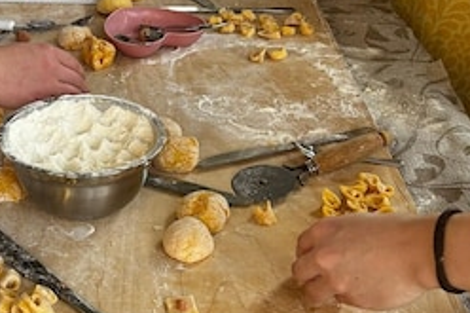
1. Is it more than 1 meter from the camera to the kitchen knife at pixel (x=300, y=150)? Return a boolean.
true
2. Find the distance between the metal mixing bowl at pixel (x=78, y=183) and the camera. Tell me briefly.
Maybe 1.10 meters.
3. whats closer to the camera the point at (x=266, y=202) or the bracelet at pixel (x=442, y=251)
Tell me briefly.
Going with the bracelet at pixel (x=442, y=251).
